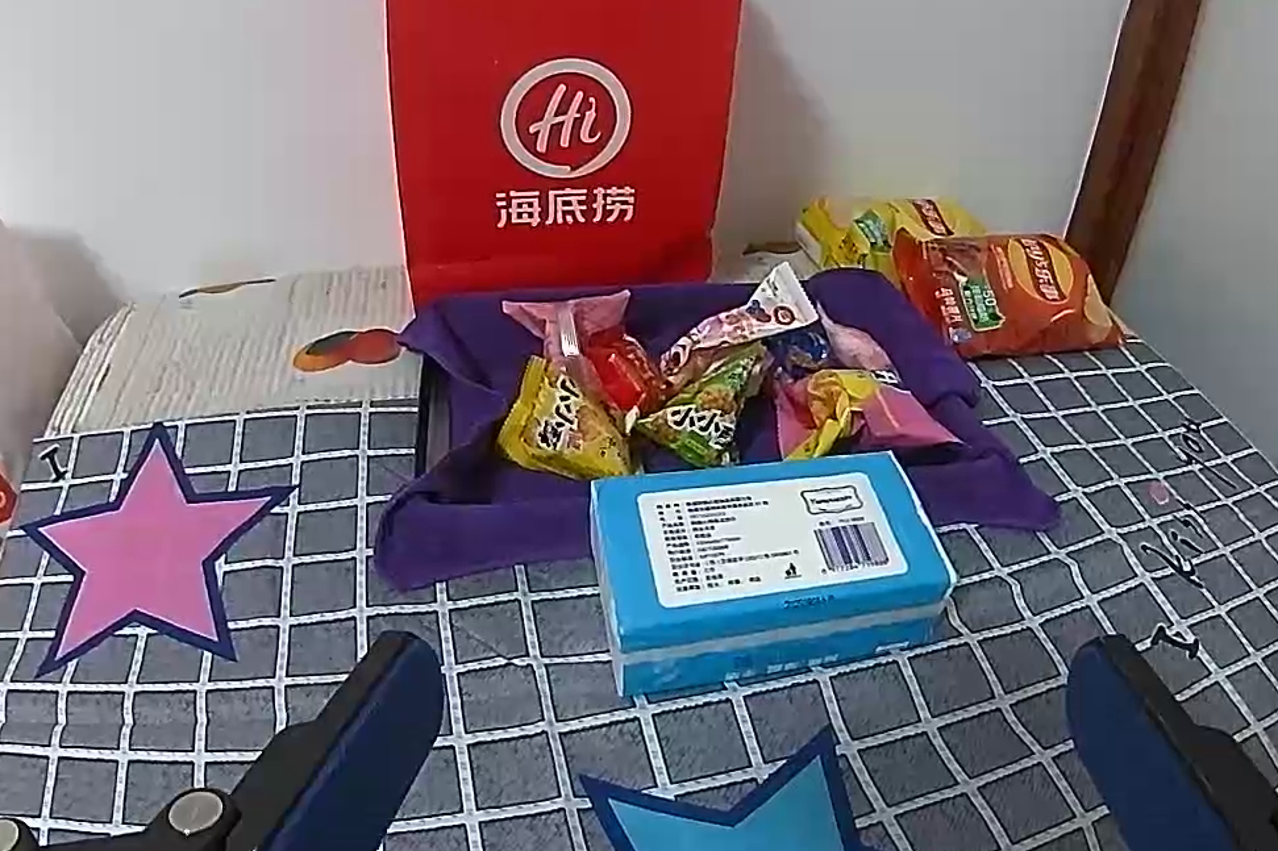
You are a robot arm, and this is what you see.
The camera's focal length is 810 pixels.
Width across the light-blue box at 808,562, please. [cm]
10.1 centimetres
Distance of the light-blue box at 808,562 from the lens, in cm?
35.5 centimetres
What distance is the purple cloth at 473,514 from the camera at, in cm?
38.1 centimetres
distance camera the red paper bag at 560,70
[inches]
18.3 inches
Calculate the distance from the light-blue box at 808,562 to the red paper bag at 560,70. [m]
0.335 metres
